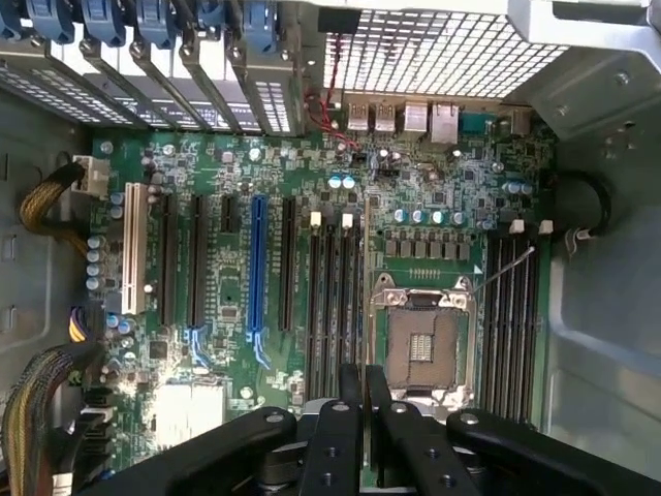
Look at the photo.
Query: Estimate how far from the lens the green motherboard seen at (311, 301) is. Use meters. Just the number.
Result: 0.280
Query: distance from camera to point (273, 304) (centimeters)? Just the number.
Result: 28.3
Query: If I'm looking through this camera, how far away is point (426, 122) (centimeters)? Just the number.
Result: 25.6
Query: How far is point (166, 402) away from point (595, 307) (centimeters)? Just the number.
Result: 28.5
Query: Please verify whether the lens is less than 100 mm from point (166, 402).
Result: No.
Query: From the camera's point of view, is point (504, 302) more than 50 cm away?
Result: No.
